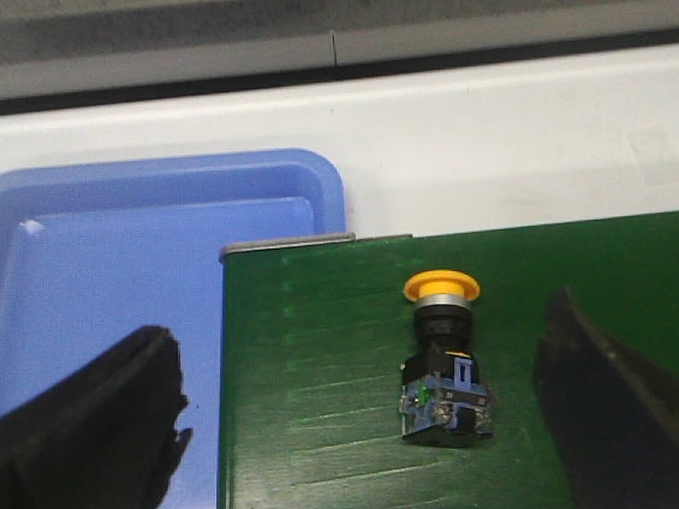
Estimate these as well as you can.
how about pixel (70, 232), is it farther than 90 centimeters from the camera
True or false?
False.
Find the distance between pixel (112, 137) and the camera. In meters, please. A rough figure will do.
0.47 meters.
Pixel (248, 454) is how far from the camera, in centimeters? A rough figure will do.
30 centimeters.
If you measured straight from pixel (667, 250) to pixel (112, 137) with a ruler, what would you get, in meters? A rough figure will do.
0.40 meters.
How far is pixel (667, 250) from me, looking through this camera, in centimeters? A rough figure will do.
32 centimeters.
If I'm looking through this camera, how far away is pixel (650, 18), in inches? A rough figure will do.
17 inches.
